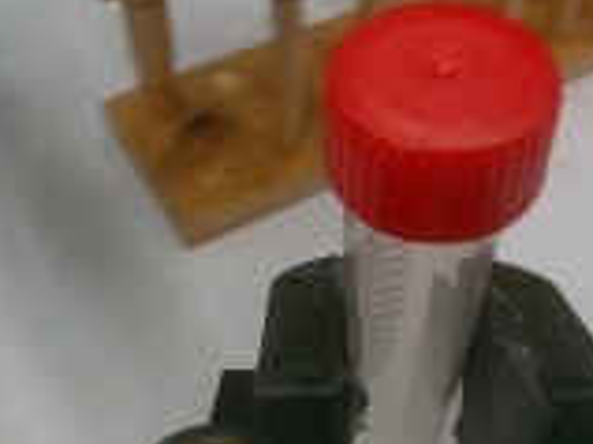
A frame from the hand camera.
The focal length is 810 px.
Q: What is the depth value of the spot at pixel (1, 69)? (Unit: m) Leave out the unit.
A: 0.335
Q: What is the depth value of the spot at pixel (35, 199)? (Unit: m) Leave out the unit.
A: 0.287
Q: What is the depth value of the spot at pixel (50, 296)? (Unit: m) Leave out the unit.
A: 0.258
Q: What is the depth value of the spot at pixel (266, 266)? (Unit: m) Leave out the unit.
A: 0.264
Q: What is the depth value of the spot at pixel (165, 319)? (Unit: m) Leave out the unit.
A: 0.251
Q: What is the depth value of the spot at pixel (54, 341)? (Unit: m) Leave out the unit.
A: 0.247
